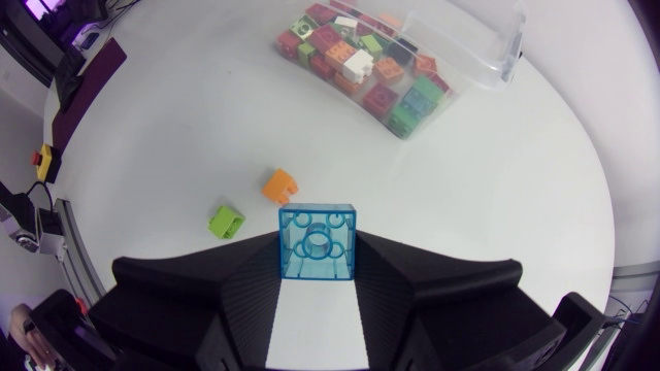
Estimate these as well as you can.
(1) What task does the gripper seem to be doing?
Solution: Picking up toy bricks, probably to sort or put away.
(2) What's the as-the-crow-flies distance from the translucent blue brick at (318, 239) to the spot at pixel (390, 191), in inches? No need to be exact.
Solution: They're about 7 in apart.
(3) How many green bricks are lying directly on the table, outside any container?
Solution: There is one green brick lying directly on the table.
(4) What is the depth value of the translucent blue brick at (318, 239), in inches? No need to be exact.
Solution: Looks like 4 in.
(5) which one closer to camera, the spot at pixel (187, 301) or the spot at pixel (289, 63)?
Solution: The spot at pixel (187, 301), it seems.
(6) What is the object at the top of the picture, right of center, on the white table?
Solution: It is a clear plastic container holding colorful toy bricks.
